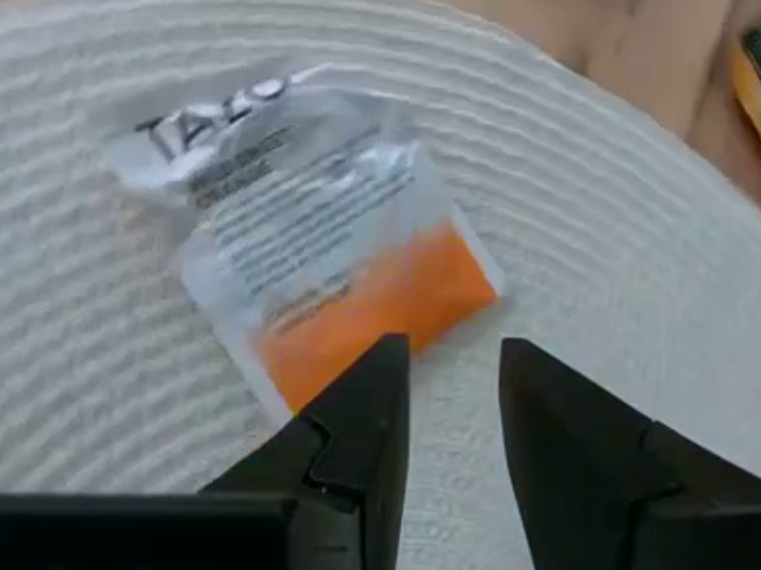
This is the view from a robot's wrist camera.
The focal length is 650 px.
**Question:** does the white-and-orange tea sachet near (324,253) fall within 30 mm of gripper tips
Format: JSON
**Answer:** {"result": false}

